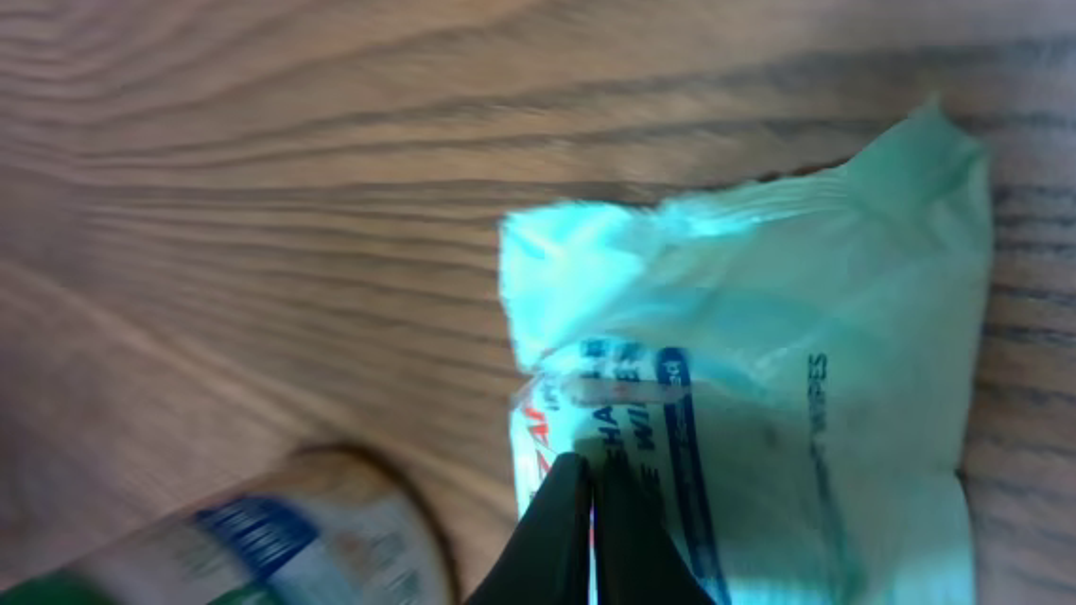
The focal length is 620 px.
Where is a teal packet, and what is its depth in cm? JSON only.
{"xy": [763, 428], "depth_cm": 9.2}
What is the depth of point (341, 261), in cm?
15.7
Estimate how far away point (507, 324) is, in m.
0.135
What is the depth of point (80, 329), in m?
0.226
